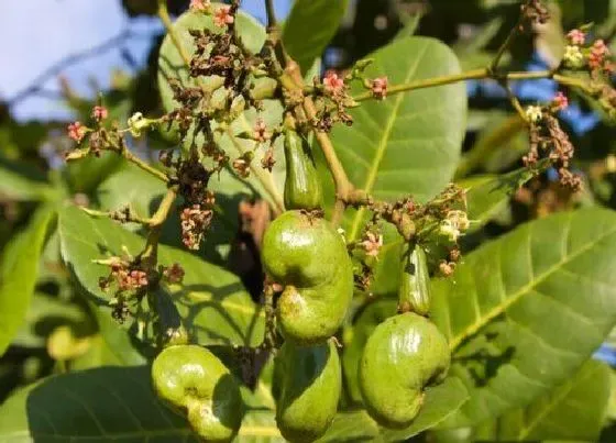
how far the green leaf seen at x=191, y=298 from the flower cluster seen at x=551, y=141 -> Around 0.122 m.
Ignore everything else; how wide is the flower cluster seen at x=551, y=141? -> My estimate is 0.015 m.
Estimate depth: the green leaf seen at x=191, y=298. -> 0.561 m from the camera.
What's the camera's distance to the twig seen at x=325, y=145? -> Looks like 0.523 m.
